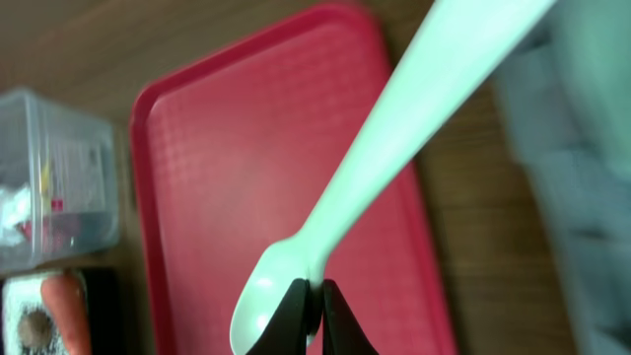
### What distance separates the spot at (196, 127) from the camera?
14.1 in

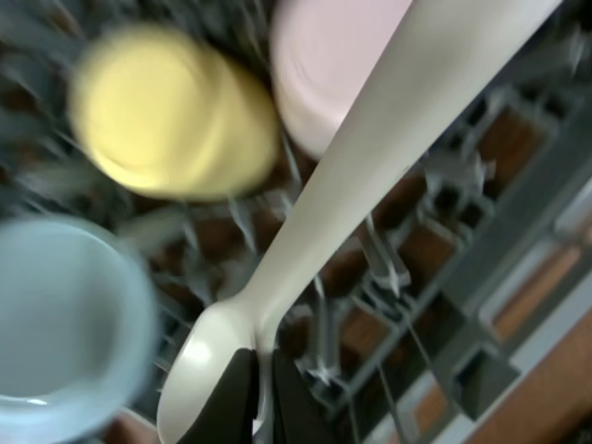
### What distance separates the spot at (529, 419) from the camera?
11.0 in

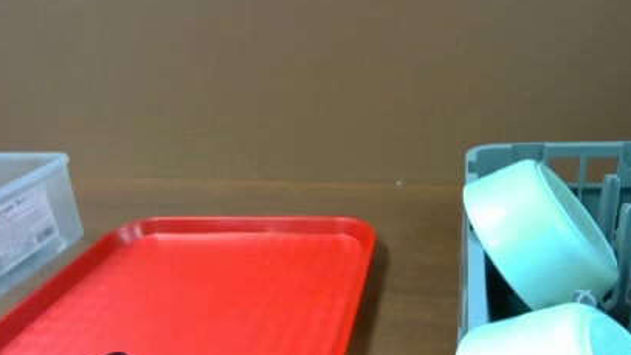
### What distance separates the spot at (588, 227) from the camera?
12.0 in

